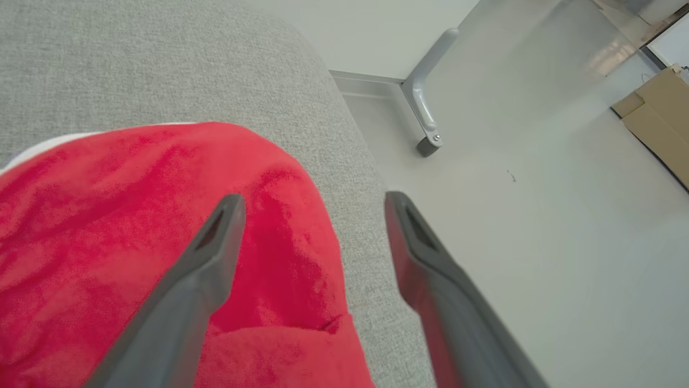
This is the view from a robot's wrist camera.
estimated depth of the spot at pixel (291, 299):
0.146 meters
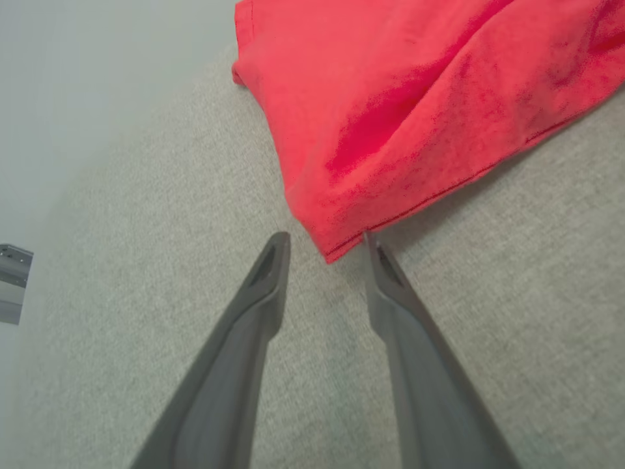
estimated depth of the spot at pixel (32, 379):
0.226 meters
